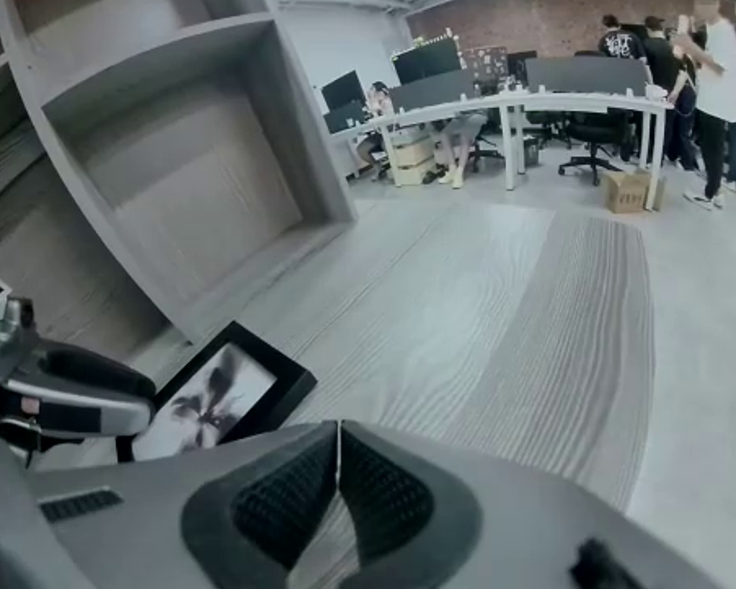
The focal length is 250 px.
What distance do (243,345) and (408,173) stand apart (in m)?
2.876

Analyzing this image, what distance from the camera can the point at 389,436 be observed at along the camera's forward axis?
8.6 cm

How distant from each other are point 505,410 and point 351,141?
3805 mm

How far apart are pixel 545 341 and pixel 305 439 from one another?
0.135 m

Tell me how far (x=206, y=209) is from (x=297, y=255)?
0.155 metres

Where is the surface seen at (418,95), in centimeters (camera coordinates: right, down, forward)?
(49.1, -177.8, 187.0)

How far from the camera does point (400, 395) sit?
0.128m

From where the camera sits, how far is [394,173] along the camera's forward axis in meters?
2.717

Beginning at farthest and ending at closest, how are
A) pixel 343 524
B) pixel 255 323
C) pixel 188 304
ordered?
1. pixel 188 304
2. pixel 255 323
3. pixel 343 524

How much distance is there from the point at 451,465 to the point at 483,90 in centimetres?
255.3

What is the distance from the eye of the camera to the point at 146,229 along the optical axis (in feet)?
0.785

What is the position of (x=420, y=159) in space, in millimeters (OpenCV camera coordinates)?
(594, -1481, 2516)

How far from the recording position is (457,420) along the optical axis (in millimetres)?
110

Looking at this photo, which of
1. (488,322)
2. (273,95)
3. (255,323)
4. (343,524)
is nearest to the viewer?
(343,524)

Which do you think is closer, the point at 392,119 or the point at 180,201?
the point at 180,201

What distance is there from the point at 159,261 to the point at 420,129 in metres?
2.887

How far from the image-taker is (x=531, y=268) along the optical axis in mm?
171

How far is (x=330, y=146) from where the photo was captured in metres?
0.273

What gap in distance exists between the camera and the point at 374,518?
69mm

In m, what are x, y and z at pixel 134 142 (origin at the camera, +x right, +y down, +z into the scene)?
(-0.283, -0.194, 0.198)

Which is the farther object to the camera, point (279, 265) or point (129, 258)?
point (279, 265)

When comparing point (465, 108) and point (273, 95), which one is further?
point (465, 108)

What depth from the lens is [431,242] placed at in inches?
9.29
